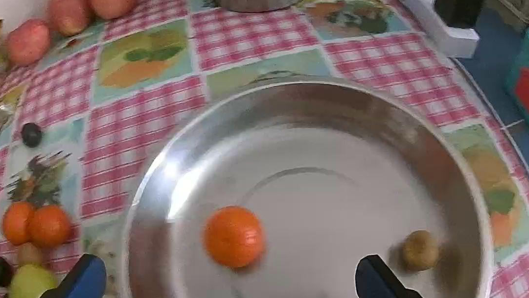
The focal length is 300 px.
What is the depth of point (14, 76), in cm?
38.2
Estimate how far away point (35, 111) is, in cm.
30.9
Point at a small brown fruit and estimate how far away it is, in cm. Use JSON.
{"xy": [420, 250], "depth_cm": 14.8}
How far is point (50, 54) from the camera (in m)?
0.38
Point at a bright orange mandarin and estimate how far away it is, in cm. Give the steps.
Pixel: (234, 237)
Edge pixels: (233, 206), (233, 269)
Span in the image = 269 - 206 = 63 px
Real span ≈ 3.8 cm
Depth = focal length × real span / span in the image = 300 × 3.8 / 63 = 18.1 cm
